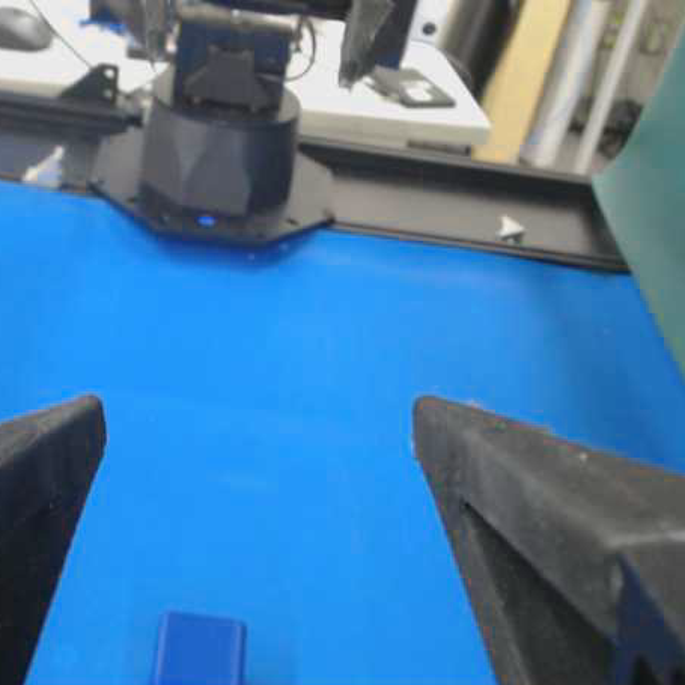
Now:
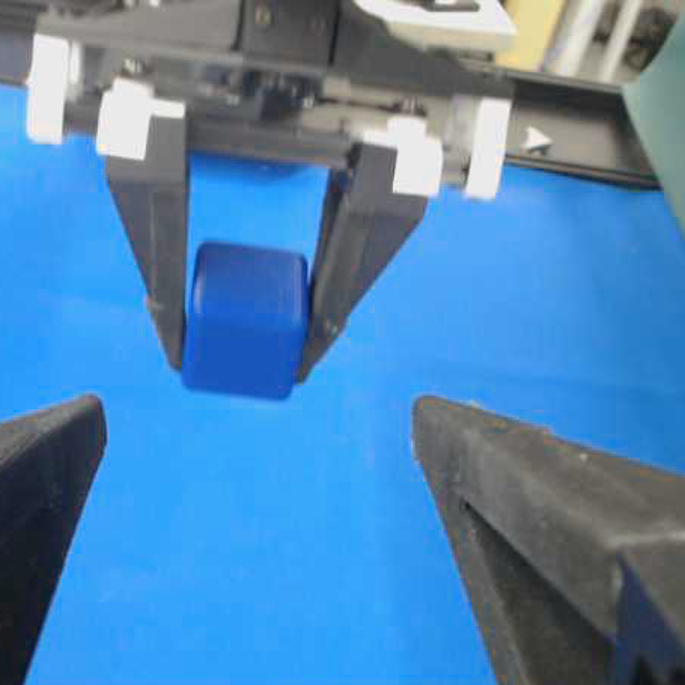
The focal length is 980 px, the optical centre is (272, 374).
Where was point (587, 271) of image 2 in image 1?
[560, 350]
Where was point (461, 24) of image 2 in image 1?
[437, 120]
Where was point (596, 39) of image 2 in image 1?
[572, 132]
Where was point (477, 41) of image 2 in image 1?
[454, 135]
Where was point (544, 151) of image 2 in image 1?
[518, 238]
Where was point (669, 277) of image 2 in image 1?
[639, 355]
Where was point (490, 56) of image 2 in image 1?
[467, 150]
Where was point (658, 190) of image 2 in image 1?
[627, 274]
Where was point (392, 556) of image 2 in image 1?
[374, 623]
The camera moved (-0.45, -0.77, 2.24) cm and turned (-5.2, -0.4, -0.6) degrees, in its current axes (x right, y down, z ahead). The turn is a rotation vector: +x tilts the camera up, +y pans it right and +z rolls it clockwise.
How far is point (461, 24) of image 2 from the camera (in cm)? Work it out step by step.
Match in image 1: (437, 120)
Lens distortion: small
Without the rotation = (437, 120) rotated by (5.2, 0.4, 0.6) degrees = (452, 24)
Shift in x = 452 - 461 = -9 px, too small to triangulate
Depth by eye ≈ 104.4 cm
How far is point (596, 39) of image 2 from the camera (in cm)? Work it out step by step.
Match in image 1: (572, 132)
Lens distortion: small
Without the rotation = (572, 132) rotated by (5.2, 0.4, 0.6) degrees = (591, 38)
Shift in x = 591 - 596 = -5 px, too small to triangulate
Depth by eye ≈ 228.8 cm
